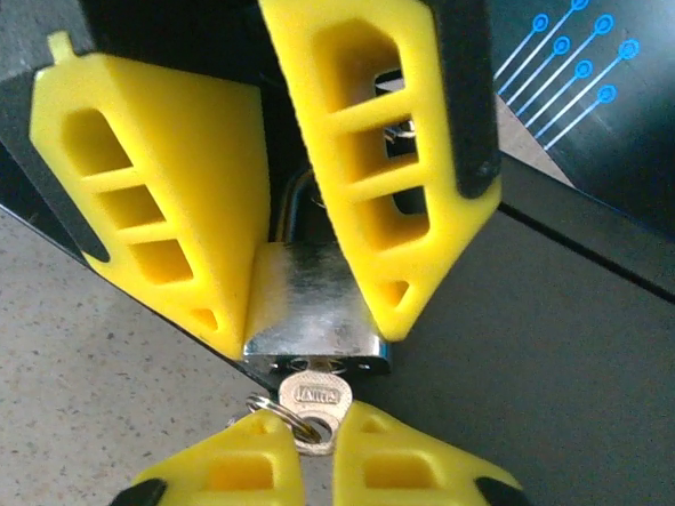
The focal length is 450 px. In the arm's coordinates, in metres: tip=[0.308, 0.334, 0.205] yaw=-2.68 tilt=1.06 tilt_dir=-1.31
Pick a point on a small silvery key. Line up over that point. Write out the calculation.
Small silvery key: at (312, 396)
Going straight down, the gripper lands at: (201, 500)
Gap right in the picture ≈ -0.003 m
Gap up in the picture ≈ 0.005 m
Picture right, in the arm's axes = (cos(yaw), sin(yaw)) = (cos(-2.68), sin(-2.68)) = (-0.895, -0.445)
Picture up, in the arm's axes = (-sin(yaw), cos(yaw)) = (0.445, -0.895)
Move = gap right * picture right + gap up * picture up = -0.003 * (-0.895, -0.445) + 0.005 * (0.445, -0.895) = (0.005, -0.003) m
Target = tip + move = (0.308, 0.334) + (0.005, -0.003) = (0.313, 0.331) m
Length of the move = sqrt(0.005^2 + (-0.003)^2) = 0.006 m
Already lined up (within 0.02 m)? 0.006 < 0.02, so yes
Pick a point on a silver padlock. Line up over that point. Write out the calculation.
Silver padlock: at (312, 311)
Going straight down, the gripper lands at: (201, 500)
Gap right in the picture ≈ -0.006 m (measured parallel to the ground, though from here the point appears right of the landing spot)
Gap up in the picture ≈ 0.019 m
Picture right, in the arm's axes = (cos(yaw), sin(yaw)) = (cos(-2.68), sin(-2.68)) = (-0.895, -0.445)
Picture up, in the arm's axes = (-sin(yaw), cos(yaw)) = (0.445, -0.895)
Move = gap right * picture right + gap up * picture up = -0.006 * (-0.895, -0.445) + 0.019 * (0.445, -0.895) = (0.014, -0.014) m
Target = tip + move = (0.308, 0.334) + (0.014, -0.014) = (0.322, 0.320) m
Length of the move = sqrt(0.014^2 + (-0.014)^2) = 0.01980 m
Already lined up (within 0.02 m)? 0.01980 < 0.02, so yes
